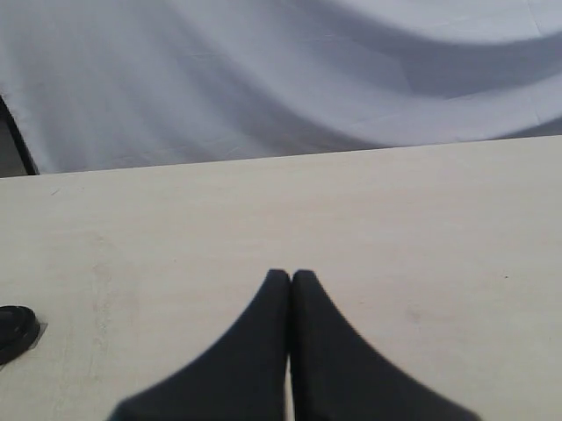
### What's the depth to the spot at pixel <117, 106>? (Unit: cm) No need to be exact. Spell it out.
one hundred fifteen centimetres

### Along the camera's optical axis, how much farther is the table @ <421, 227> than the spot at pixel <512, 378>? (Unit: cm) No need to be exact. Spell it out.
eighteen centimetres

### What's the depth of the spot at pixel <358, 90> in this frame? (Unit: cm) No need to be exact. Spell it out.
one hundred twelve centimetres

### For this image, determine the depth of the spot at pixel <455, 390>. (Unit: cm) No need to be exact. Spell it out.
thirty-one centimetres

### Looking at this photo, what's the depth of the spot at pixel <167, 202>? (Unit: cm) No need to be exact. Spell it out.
sixty-one centimetres

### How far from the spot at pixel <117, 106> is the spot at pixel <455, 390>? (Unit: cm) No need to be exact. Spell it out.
one hundred seven centimetres

